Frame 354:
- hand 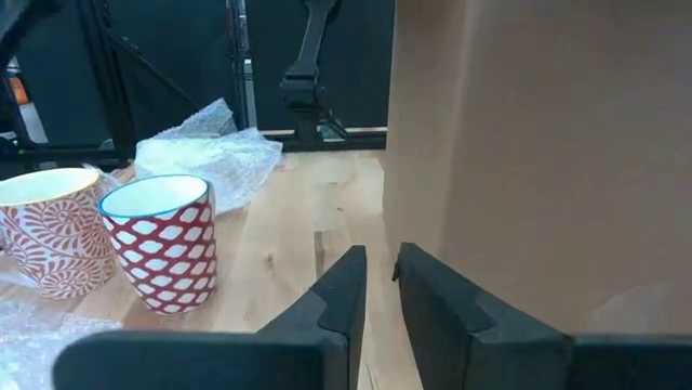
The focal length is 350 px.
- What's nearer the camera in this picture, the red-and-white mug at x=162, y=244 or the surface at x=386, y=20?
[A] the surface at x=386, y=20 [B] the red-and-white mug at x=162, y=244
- B
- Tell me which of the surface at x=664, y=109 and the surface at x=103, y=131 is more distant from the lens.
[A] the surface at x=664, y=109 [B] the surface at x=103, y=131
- B
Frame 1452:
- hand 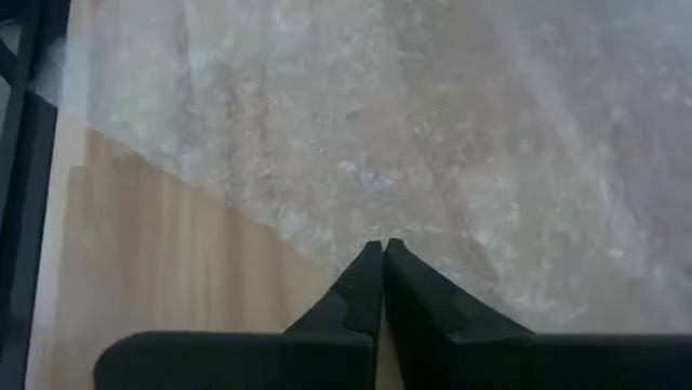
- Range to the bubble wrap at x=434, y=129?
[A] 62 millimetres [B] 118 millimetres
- B
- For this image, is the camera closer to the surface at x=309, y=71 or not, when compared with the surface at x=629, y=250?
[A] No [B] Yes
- A
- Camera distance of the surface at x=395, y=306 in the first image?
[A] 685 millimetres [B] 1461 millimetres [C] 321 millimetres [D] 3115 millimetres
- C
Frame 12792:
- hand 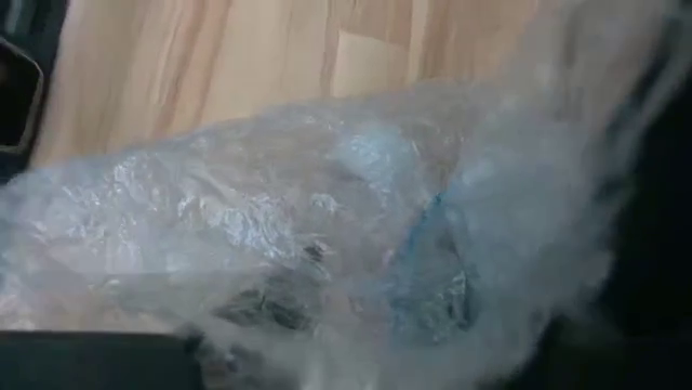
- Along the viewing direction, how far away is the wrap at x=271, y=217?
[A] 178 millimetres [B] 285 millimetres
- A
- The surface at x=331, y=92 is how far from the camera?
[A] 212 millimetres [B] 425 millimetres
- A
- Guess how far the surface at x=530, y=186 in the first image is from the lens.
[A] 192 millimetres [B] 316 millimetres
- A
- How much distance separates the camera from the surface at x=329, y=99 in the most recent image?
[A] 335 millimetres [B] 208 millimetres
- B
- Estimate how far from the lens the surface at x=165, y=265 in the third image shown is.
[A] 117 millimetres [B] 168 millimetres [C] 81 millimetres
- B
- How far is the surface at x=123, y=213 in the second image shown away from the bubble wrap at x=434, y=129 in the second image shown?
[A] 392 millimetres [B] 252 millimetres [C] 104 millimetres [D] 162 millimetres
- C
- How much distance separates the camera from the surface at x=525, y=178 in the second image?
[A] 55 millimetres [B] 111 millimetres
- B
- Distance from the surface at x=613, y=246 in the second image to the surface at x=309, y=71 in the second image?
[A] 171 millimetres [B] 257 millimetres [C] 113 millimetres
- C
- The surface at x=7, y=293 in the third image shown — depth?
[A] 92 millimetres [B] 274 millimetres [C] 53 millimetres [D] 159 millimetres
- D
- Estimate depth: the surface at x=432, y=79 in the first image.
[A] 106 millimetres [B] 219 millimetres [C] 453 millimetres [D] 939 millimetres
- B
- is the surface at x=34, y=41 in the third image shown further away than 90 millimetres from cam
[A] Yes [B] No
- A
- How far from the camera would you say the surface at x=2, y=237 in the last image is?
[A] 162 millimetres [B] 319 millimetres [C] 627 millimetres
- A
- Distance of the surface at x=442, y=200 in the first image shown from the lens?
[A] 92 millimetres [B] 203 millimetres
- B
